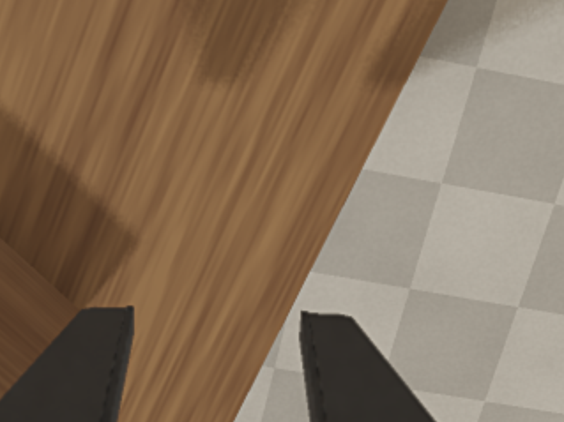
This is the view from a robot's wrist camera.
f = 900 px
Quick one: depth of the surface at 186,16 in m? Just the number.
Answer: 0.153
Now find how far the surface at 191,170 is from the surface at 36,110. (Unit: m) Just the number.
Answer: 0.029
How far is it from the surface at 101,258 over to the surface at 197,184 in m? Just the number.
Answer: 0.023
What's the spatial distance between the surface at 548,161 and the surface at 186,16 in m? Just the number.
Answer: 0.072
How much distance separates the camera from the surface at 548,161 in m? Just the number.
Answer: 0.171
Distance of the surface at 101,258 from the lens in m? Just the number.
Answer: 0.168
